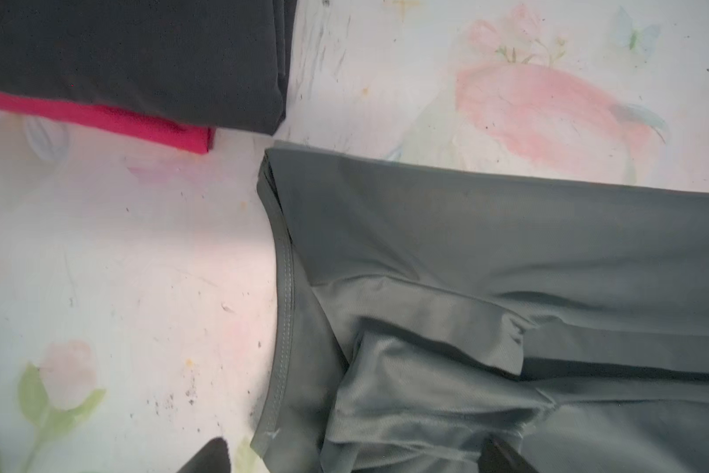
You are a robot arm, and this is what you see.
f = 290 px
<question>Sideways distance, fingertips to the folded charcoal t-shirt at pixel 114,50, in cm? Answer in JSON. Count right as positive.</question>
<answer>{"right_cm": -13.7}</answer>
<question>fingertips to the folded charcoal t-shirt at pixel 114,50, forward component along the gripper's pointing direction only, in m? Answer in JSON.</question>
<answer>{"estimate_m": 0.153}</answer>
